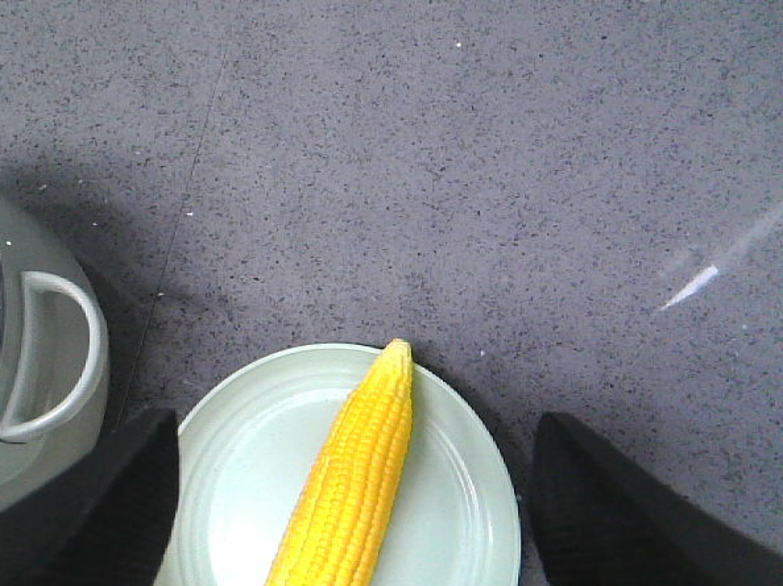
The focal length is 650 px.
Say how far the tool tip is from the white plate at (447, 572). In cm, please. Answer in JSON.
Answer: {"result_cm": 26.5}
